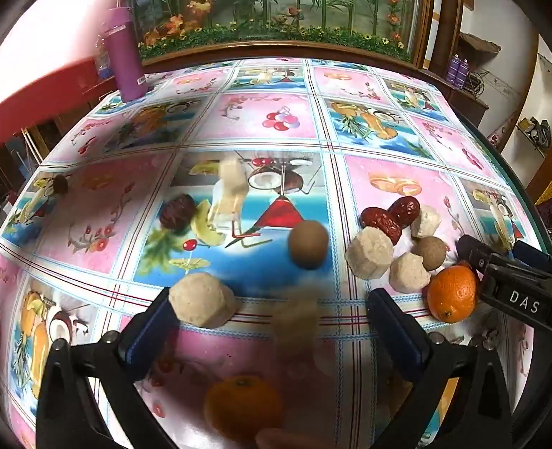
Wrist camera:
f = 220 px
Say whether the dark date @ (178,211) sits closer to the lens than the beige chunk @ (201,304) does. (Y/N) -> N
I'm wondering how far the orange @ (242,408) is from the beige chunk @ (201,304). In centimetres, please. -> Around 5.5 cm
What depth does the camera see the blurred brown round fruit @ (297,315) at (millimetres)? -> Around 101 mm
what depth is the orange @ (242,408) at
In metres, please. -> Around 0.075 m
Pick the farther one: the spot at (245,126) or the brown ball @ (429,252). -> The spot at (245,126)
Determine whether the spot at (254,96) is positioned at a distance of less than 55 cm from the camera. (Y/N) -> Y
